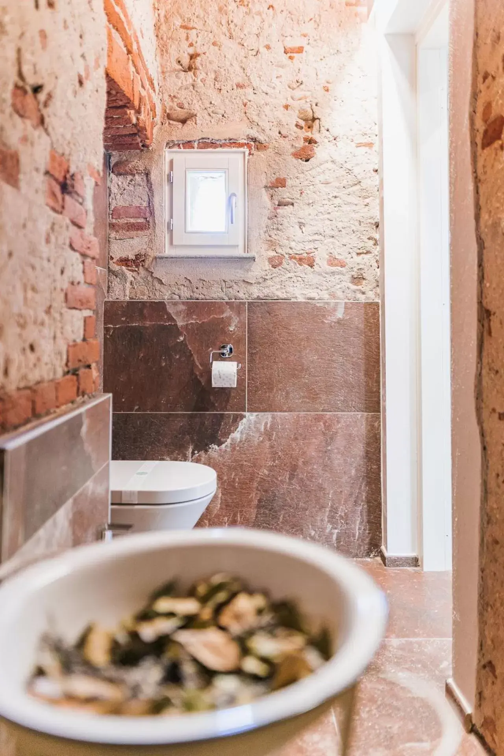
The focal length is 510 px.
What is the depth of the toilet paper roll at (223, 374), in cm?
221.5
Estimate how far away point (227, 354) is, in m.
2.318
